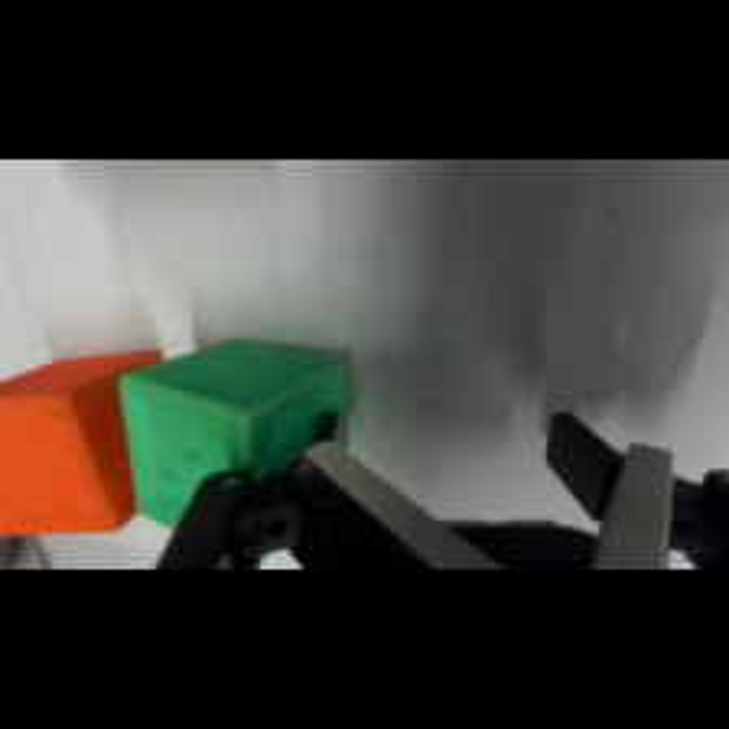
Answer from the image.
What's the depth of the green block in this frame? (in inches) Return JSON.
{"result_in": 4.3}
Would a 1.9 inches slot accommodate the green block widthwise? Return JSON.
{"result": false}
